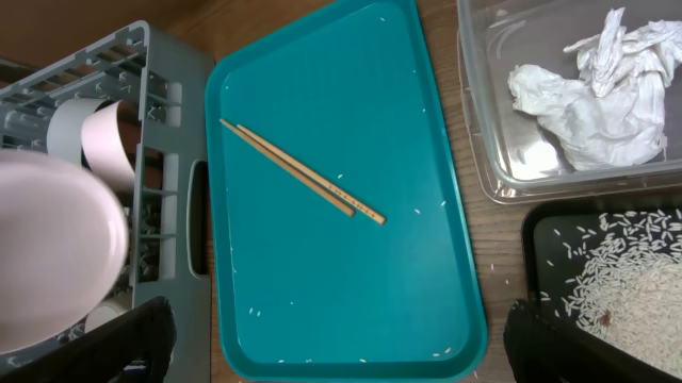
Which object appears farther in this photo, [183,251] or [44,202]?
[183,251]

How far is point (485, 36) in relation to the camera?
33.0 cm

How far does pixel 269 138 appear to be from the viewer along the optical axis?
43.9 centimetres

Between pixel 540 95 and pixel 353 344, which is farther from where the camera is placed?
pixel 353 344

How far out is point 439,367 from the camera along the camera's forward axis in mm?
310

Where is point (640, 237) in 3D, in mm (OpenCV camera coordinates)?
(231, 37, 261)

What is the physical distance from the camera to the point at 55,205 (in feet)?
1.163

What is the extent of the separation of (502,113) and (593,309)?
0.178 metres

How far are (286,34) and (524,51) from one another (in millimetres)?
275

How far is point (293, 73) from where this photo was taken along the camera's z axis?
435 millimetres

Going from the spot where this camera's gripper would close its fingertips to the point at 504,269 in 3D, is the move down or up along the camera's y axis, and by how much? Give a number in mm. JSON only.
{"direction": "down", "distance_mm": 35}

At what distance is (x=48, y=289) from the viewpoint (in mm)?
353

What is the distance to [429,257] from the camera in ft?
1.084

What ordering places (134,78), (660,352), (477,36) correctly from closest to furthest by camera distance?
(660,352) → (477,36) → (134,78)

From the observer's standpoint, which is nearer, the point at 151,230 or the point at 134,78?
the point at 151,230

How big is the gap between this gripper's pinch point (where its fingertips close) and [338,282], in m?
0.282

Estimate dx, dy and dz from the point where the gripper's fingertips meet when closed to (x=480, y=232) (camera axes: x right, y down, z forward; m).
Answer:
(0.130, 0.004, 0.221)

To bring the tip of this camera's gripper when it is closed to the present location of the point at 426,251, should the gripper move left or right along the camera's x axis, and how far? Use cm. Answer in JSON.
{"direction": "right", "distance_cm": 8.6}

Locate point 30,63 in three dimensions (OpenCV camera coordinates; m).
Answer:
(-0.673, -0.278, 0.752)

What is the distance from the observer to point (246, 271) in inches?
16.82

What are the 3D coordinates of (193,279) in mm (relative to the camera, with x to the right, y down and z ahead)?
(-181, 112, 432)

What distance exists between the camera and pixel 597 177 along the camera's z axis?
26.4 cm

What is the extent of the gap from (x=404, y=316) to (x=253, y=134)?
285 mm

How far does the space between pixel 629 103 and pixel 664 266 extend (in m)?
0.122

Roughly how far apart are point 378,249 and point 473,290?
0.097 m

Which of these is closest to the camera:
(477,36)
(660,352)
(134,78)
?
(660,352)

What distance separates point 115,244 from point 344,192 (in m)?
0.252
